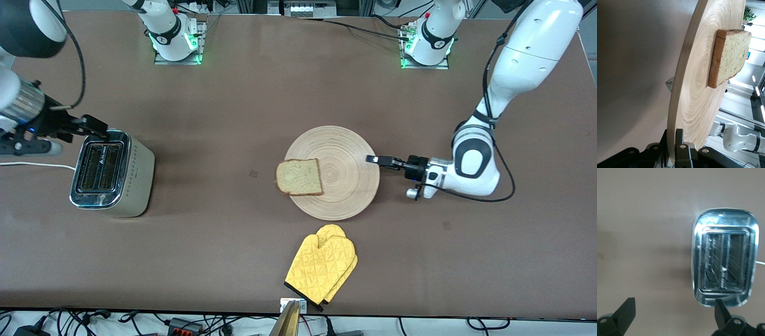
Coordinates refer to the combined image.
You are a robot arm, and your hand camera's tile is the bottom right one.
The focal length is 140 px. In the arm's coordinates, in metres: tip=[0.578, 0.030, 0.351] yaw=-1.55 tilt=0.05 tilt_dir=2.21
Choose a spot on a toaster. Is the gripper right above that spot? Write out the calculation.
Toaster: at (725, 263)
Spot straight below the gripper: (685, 254)
Error right in the picture ≈ 0.103 m
Error up in the picture ≈ 0.009 m, ignoring height (the point only appears below the landing spot because of the viewpoint)
Picture right, in the arm's axes = (cos(yaw), sin(yaw)) = (cos(-1.55), sin(-1.55)) = (0.021, -1.000)
Picture up, in the arm's axes = (-sin(yaw), cos(yaw)) = (1.000, 0.021)
Move = error right × picture right + error up × picture up = 0.103 × (0.021, -1.000) + 0.009 × (1.000, 0.021) = (0.011, -0.103) m
New position = tip + move = (0.578, 0.030) + (0.011, -0.103) = (0.589, -0.073) m
Length of the move = √(0.011² + (-0.103)²) = 0.104 m
Lined up (within 0.02 m)? 0.104 ≥ 0.02, so no
